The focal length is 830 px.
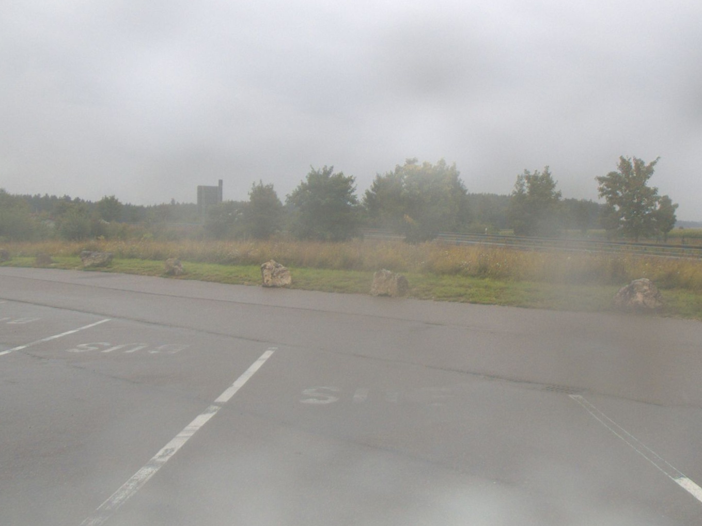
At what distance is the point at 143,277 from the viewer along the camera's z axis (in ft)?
89.6

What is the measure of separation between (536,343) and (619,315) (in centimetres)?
369

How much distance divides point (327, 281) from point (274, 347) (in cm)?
1058

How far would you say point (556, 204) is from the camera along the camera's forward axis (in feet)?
259

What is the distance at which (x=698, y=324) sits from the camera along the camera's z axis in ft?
44.8

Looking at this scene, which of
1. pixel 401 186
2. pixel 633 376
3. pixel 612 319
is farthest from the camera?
pixel 401 186

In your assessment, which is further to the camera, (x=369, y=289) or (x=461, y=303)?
(x=369, y=289)

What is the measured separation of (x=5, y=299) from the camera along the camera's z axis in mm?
20429

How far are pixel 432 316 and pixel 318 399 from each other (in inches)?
297

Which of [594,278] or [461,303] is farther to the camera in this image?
[594,278]

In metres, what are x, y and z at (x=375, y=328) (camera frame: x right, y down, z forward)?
(0.41, 1.06, 14.14)

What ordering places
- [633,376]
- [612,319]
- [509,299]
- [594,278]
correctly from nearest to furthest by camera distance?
[633,376] → [612,319] → [509,299] → [594,278]

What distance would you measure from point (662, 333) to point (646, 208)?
55.8 meters

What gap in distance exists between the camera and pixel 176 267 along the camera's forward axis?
2722 centimetres

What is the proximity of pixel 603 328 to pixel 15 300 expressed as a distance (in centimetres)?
1368

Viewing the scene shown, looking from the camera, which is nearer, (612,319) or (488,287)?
(612,319)

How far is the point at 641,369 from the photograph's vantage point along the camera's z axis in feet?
32.3

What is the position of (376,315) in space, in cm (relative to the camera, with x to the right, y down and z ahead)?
(49, 95, 1594)

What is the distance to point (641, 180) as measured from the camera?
65.1m

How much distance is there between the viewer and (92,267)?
31458mm

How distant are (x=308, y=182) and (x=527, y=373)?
228 ft

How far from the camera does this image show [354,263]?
2517 cm

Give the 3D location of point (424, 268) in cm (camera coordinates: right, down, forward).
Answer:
(201, 14, 2285)
